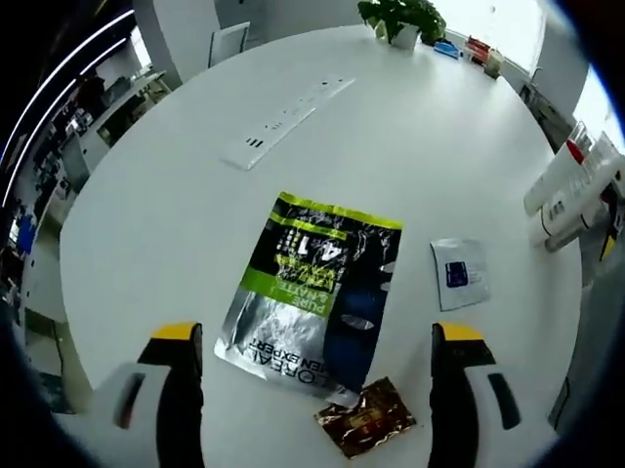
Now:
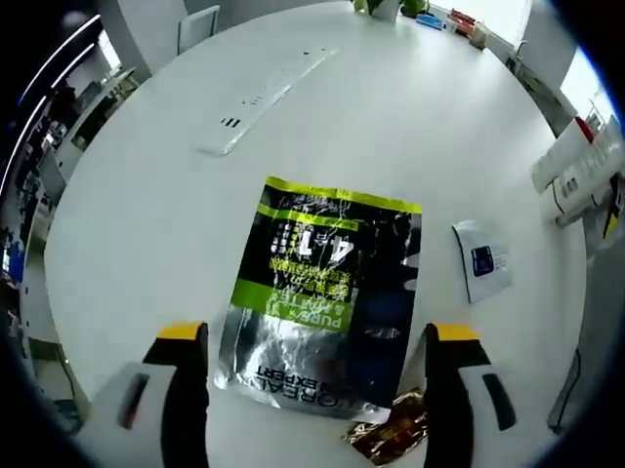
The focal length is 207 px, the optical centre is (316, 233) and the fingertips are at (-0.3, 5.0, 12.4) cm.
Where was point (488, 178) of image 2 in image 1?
[479, 202]
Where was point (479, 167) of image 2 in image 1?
[472, 191]
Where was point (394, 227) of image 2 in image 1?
[382, 239]
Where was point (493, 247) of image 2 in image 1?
[469, 263]
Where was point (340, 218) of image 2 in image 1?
[333, 229]
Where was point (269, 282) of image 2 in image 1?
[272, 272]
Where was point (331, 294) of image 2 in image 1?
[319, 286]
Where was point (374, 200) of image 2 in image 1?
[363, 217]
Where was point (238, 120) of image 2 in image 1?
[261, 141]
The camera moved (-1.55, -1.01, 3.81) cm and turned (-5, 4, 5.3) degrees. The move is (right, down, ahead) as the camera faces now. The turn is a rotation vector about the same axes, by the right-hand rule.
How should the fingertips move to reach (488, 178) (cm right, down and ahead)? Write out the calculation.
Same point in image 1: (479, 202)
Lens distortion: too large to triangulate
Estimated depth ≈ 15.4 cm
Right of the camera ≈ 18.1 cm
Down from the camera ≈ -5.7 cm
From the fingertips = (right, down, depth) - fingertips = (18.1, -5.7, 15.4) - (-0.3, 5.0, 12.4) = (18.4, -10.7, 3.0) cm
Between the fingers? no
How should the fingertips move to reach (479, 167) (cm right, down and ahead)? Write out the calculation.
Same point in image 1: (472, 191)
Lens distortion: too large to triangulate
Estimated depth ≈ 15.9 cm
Right of the camera ≈ 17.3 cm
Down from the camera ≈ -7.0 cm
From the fingertips = (right, down, depth) - fingertips = (17.3, -7.0, 15.9) - (-0.3, 5.0, 12.4) = (17.6, -12.0, 3.5) cm
Between the fingers? no
